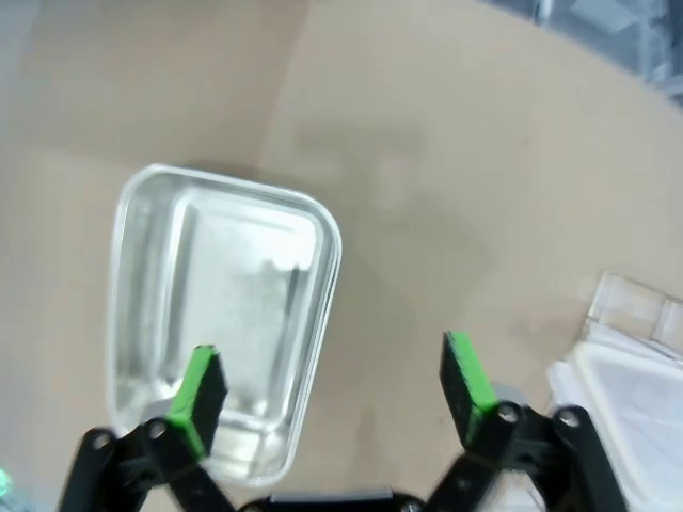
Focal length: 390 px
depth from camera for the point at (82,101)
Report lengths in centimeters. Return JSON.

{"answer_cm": 23.4}

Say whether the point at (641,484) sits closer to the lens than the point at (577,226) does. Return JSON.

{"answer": true}

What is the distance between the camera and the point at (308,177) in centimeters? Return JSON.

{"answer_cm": 24.4}

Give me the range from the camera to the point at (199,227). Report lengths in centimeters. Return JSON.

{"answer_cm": 25.1}

